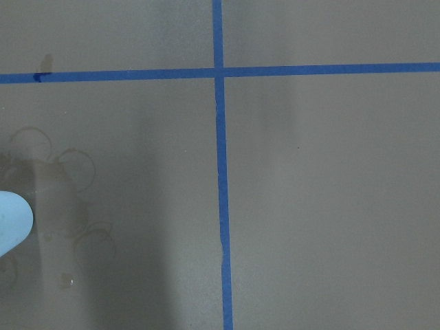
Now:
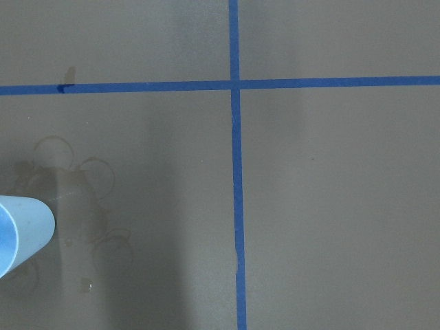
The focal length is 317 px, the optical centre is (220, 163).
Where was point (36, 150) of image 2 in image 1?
[11, 142]
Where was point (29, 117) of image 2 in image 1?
[3, 107]
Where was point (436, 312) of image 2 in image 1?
[421, 299]
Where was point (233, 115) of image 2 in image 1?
[217, 104]
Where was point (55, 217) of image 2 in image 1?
[33, 211]
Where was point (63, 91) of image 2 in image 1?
[40, 79]
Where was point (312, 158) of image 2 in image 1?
[298, 147]
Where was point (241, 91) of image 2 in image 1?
[225, 79]
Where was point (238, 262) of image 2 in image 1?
[224, 254]
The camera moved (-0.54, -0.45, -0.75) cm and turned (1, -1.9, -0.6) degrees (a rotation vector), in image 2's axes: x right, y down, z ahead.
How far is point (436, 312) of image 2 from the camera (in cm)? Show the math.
Match in image 1: (421, 299)
Lens distortion: small
Without the rotation = (421, 299) rotated by (-1, 1.9, 0.6) degrees = (436, 311)
Disparity in y = 311 - 312 = -1 px, too small to triangulate
Depth: about 34.8 cm
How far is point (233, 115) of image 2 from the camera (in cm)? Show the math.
Match in image 1: (217, 104)
Lens distortion: small
Without the rotation = (217, 104) rotated by (-1, 1.9, 0.6) degrees = (228, 110)
Disparity in x = 228 - 233 = -5 px, too small to triangulate
Depth: about 34.6 cm
